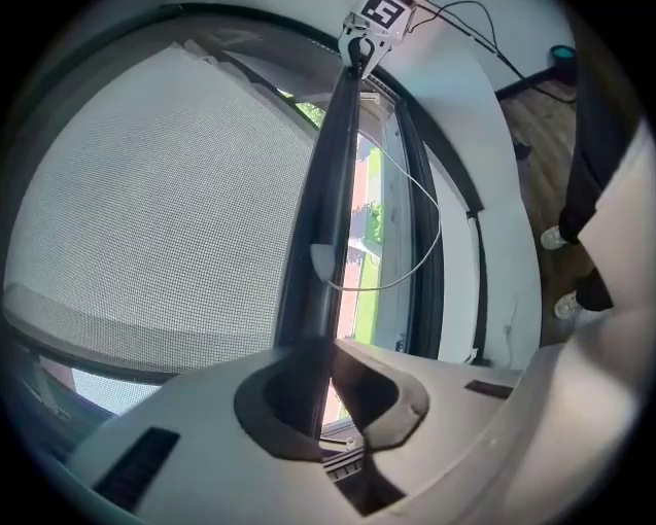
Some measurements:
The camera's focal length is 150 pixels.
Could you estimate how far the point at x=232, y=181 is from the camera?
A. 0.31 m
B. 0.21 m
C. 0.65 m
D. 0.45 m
A. 0.31 m
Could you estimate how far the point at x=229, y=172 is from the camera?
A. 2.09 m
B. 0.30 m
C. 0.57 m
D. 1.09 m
B. 0.30 m
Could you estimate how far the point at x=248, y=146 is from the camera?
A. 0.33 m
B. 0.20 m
A. 0.33 m
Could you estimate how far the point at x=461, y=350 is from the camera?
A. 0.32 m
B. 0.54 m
B. 0.54 m
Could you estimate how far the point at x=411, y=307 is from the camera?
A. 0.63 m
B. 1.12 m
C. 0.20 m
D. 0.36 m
C. 0.20 m
